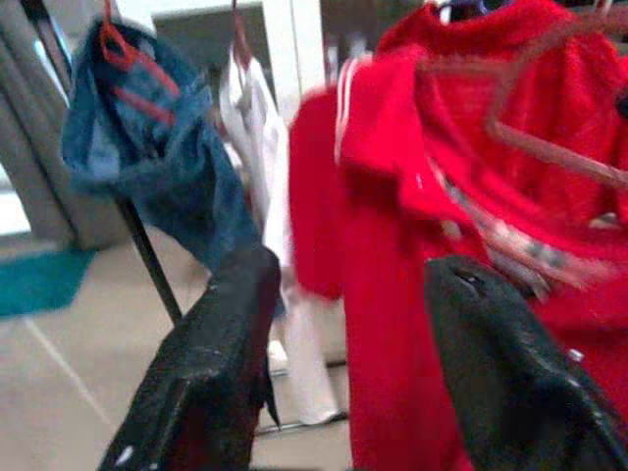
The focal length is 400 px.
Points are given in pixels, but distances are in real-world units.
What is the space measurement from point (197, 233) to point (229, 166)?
0.211 meters

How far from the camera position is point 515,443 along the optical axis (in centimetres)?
6.5

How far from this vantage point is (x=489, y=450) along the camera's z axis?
0.071 m

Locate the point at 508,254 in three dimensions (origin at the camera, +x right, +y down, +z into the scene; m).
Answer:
(0.121, 0.013, 0.253)

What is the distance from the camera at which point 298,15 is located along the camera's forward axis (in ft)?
3.001

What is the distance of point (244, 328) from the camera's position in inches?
2.71

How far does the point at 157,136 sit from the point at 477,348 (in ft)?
1.635

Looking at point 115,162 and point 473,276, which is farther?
point 115,162

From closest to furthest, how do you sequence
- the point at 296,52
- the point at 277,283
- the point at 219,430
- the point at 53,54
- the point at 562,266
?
the point at 219,430 → the point at 277,283 → the point at 562,266 → the point at 53,54 → the point at 296,52

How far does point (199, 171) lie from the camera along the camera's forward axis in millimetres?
473

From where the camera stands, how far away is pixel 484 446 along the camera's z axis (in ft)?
0.237

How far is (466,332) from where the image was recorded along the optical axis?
0.077m

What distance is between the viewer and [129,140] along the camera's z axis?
527 millimetres

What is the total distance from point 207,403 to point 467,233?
0.710 ft

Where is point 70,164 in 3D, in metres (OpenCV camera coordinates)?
(-0.297, -0.084, 0.475)

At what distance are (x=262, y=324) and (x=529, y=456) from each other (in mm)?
50

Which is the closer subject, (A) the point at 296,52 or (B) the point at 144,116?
(B) the point at 144,116

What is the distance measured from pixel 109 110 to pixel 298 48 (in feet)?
1.876

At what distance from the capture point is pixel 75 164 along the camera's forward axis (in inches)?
18.85

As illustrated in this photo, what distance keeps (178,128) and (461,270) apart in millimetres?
442

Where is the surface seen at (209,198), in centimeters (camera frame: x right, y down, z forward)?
(-14.4, -4.8, 53.0)

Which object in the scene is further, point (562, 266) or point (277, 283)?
point (562, 266)

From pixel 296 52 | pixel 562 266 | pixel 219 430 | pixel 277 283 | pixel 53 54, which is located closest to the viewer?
pixel 219 430
